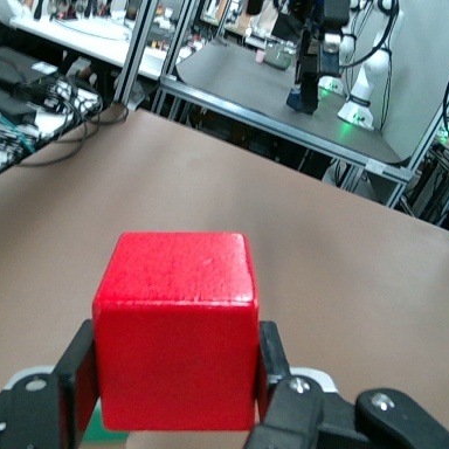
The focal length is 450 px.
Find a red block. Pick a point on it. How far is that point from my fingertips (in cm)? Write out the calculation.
Where the fingertips would meet: pixel (178, 344), depth ≈ 16.4 cm
Red block: pixel (175, 299), depth ≈ 13.4 cm
Ahead = object depth - fingertip depth = 13.4 - 16.4 = -3.0 cm
Right of the fingertips ≈ 0.1 cm
Down from the fingertips ≈ -2.5 cm
Total distance = sqrt(ahead^2 + right^2 + down^2) = sqrt((-3.0)^2 + 0.1^2 + (-2.5)^2) = 3.9 cm
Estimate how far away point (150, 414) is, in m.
0.14
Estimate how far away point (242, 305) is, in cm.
13.4
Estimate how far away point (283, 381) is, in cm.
11.6
